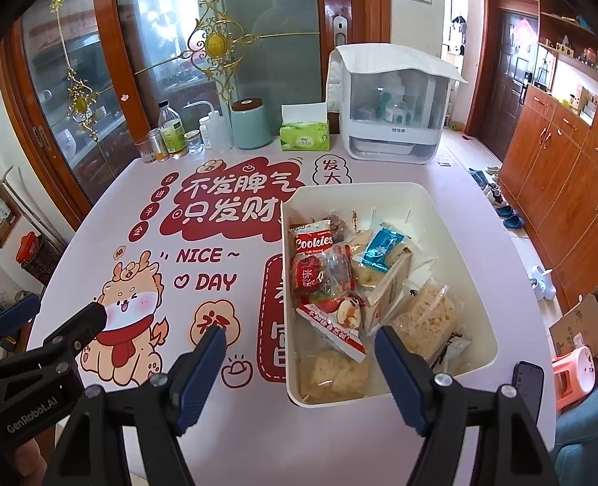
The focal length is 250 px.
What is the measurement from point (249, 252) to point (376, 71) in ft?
1.41

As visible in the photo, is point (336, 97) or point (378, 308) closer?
point (378, 308)

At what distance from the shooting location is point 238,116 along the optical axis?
0.58 meters

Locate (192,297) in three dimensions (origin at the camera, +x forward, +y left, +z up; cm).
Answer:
(36.1, 16.8, -8.5)

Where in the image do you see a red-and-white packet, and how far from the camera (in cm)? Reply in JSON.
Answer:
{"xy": [332, 329], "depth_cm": 26.2}

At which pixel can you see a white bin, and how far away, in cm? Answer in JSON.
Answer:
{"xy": [418, 228], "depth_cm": 40.0}

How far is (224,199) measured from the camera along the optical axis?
51.6cm

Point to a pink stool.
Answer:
[574,375]

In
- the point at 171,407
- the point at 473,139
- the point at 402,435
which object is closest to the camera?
the point at 171,407

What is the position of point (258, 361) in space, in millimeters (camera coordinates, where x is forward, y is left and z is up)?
(294, 53, -153)

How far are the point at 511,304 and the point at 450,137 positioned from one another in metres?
2.71

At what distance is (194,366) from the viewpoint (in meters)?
0.08

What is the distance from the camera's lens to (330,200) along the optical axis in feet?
1.31

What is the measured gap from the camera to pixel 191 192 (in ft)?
1.81

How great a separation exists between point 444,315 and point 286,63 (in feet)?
2.30

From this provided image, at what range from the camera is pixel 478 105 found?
204.2cm

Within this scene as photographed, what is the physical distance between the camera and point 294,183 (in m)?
0.53

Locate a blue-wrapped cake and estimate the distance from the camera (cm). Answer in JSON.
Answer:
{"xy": [383, 245], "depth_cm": 32.6}

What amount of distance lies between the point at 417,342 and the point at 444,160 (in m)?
0.57

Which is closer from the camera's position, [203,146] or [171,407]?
[171,407]

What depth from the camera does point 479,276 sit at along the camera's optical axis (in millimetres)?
350
